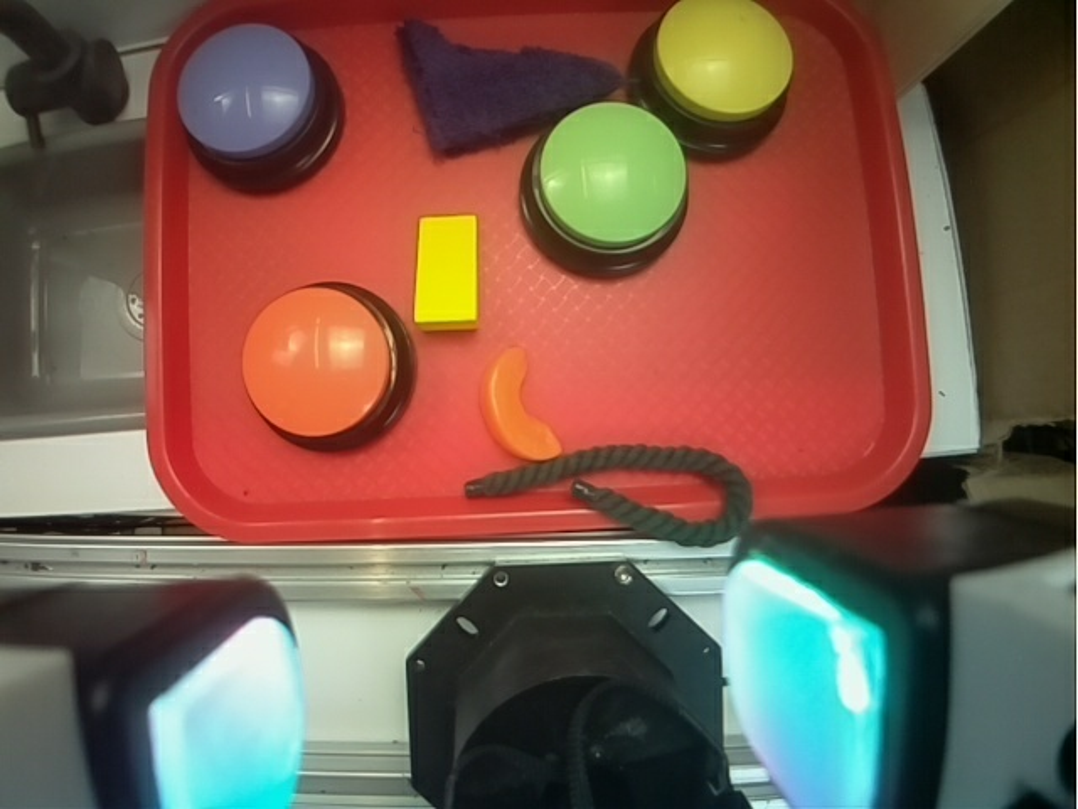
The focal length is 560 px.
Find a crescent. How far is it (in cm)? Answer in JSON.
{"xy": [517, 410], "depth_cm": 29.0}
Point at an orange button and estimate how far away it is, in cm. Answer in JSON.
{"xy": [324, 361], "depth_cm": 27.0}
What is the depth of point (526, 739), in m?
0.20
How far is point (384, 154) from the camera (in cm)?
30.3
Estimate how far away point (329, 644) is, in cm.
30.2
